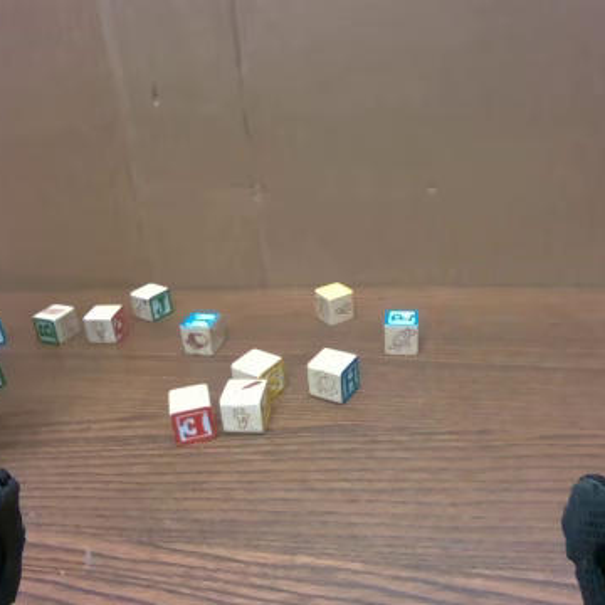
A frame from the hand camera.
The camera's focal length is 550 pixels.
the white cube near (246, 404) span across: 4 centimetres
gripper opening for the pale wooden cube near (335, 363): 4 centimetres
